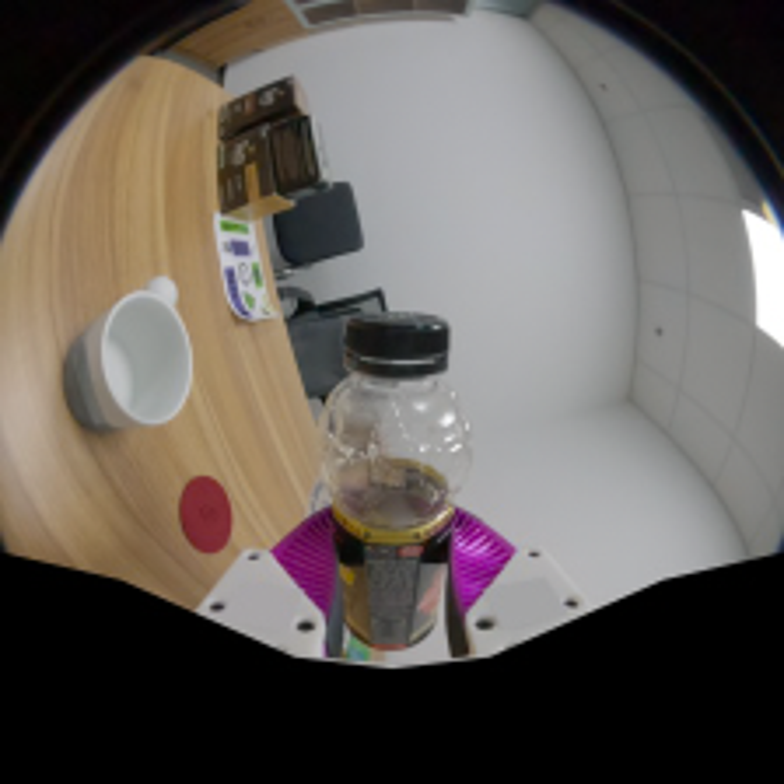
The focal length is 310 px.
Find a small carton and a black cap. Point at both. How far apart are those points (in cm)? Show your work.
Small carton: at (243, 271), depth ≈ 43.3 cm
Black cap: at (397, 344), depth ≈ 9.1 cm
Difference across the image ≈ 30.9 cm
Depth difference = 43.3 - 9.1 = 34.2 cm
Straight-line distance = sqrt(difference across the image^2 + depth difference^2) = sqrt(30.9^2 + 34.2^2) = 46.1 cm
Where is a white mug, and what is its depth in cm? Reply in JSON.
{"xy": [141, 351], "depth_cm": 18.1}
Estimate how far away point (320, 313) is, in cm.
120.9
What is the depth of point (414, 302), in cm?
158.9
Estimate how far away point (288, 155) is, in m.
0.33
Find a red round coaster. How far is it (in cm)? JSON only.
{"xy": [211, 512], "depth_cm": 28.3}
